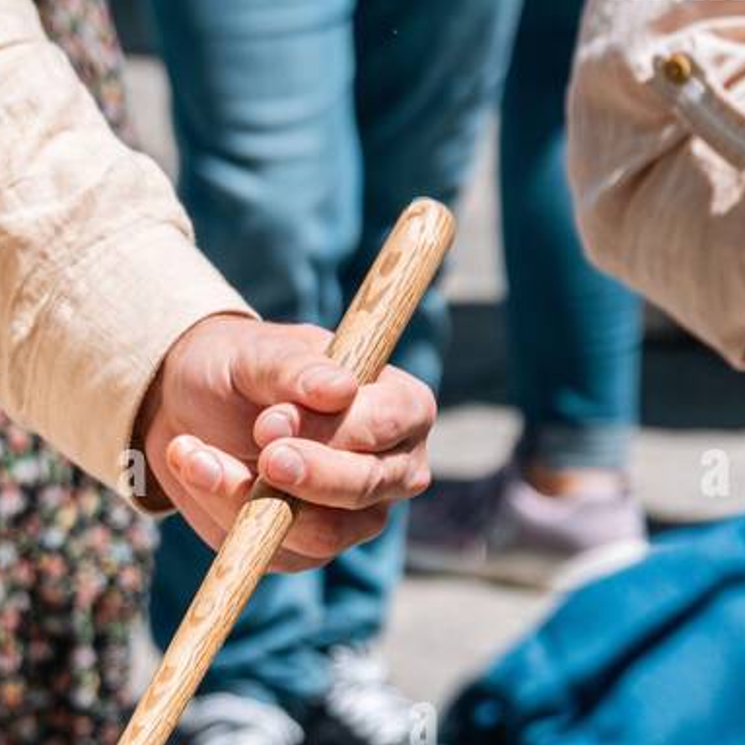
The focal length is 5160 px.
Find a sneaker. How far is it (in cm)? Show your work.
Position in the image: (524, 532)
Edge pixels: (409, 530), (648, 535)
Apparent size = √((648 − 409)² + (535 − 530)²) = 239 px
Real size ≈ 21.4 cm
Depth = focal length × real size / apparent size = 5160 × 21.4 / 239 = 462.0 cm
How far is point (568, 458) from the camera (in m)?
4.535
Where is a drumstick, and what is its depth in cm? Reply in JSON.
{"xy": [234, 578], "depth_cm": 184.8}
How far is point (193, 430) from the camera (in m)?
1.986
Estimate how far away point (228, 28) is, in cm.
353.8
